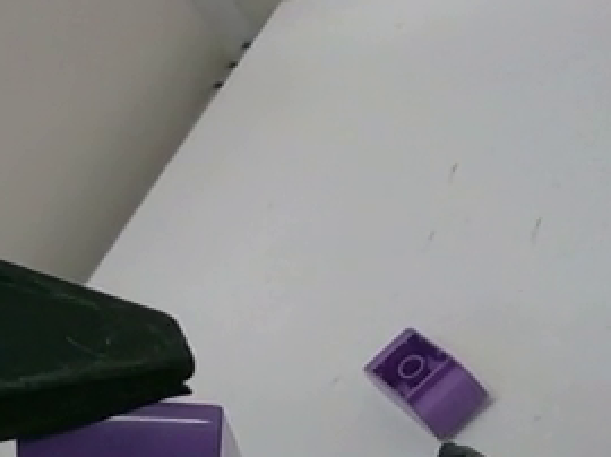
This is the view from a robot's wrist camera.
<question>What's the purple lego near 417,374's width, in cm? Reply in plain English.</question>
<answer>To fit around the purple lego near 417,374, the fingers should spread 3.3 cm.</answer>
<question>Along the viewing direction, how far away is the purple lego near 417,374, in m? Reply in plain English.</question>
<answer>Along the camera's viewing axis, the purple lego near 417,374 is 0.426 m out.</answer>
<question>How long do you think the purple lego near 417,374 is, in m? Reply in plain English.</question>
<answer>At its longest, the purple lego near 417,374 measures roughly 0.055 m.</answer>
